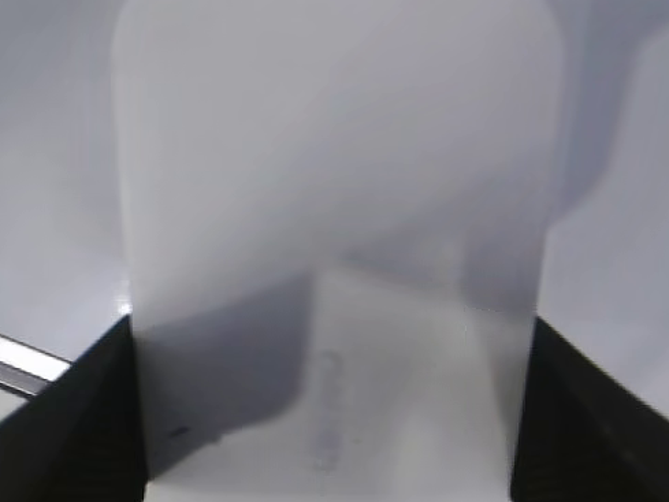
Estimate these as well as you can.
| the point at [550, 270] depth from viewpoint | 0.209 m |
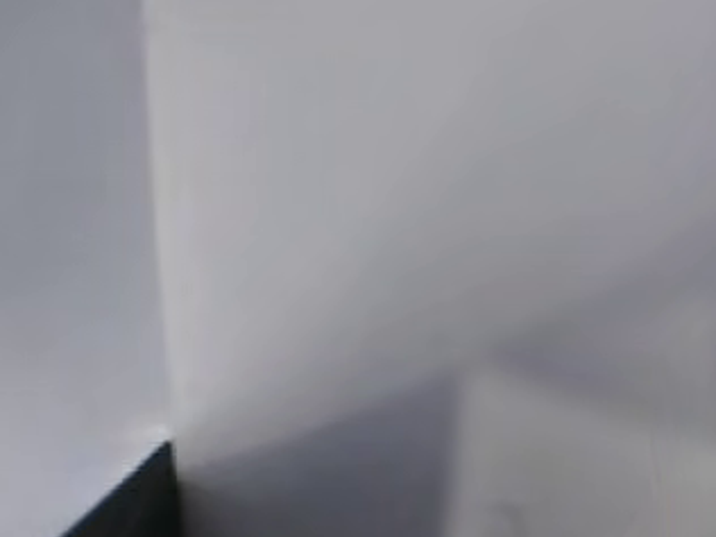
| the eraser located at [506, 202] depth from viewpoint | 0.093 m |
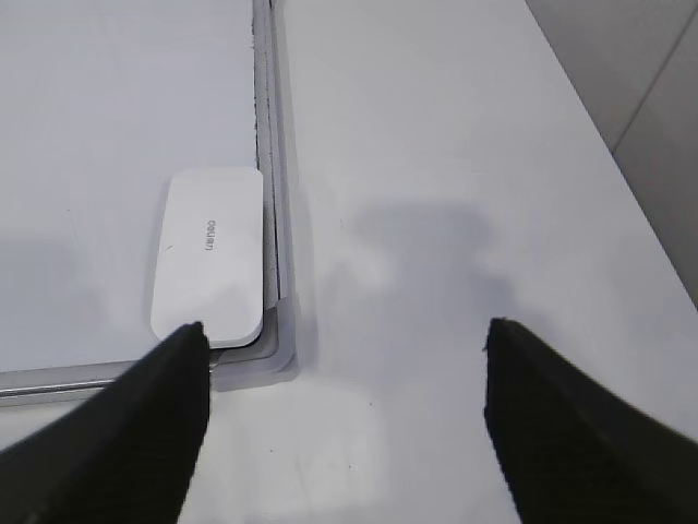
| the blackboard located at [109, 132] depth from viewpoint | 0.428 m |
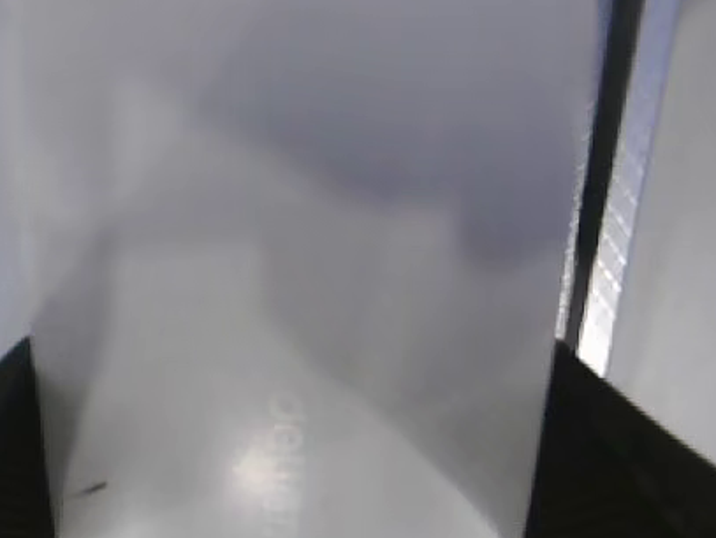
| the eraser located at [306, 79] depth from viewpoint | 0.090 m |
